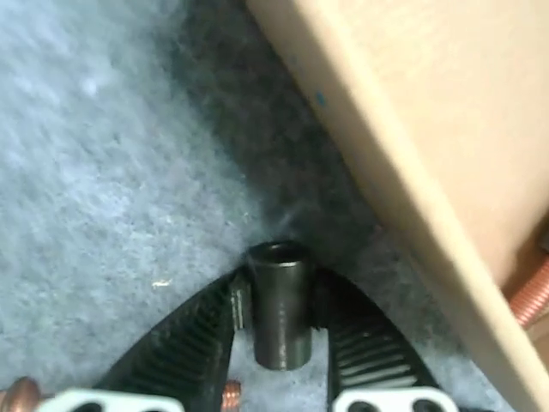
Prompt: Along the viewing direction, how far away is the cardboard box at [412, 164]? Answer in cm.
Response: 5

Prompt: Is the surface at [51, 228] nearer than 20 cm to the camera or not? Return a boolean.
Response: True

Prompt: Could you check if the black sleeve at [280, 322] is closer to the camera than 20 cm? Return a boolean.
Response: True

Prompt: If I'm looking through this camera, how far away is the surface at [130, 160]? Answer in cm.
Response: 10

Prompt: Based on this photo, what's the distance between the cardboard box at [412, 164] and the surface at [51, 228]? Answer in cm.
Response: 10

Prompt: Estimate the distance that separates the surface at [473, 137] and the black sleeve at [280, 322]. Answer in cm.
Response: 7

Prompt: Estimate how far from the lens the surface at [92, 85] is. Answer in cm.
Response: 10

